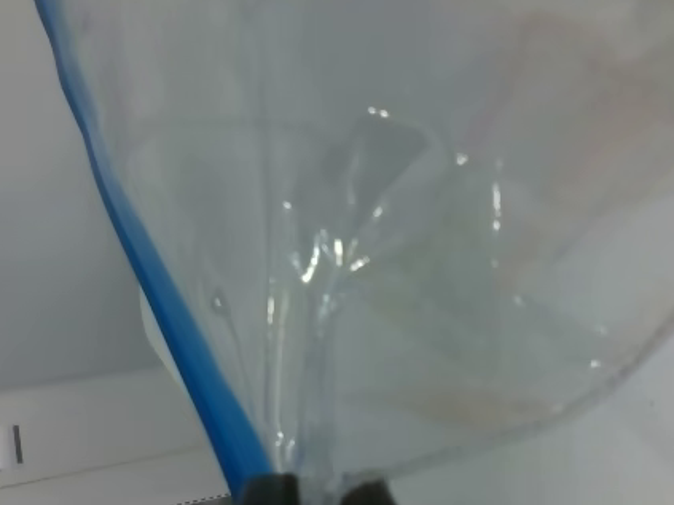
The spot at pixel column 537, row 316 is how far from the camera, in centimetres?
30 cm
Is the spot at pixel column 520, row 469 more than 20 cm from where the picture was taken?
Yep
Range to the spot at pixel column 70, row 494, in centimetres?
151 cm
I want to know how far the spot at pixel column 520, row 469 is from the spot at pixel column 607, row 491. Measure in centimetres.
4 cm
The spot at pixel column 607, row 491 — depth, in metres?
0.28 m
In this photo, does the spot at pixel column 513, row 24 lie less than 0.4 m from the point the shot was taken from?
Yep
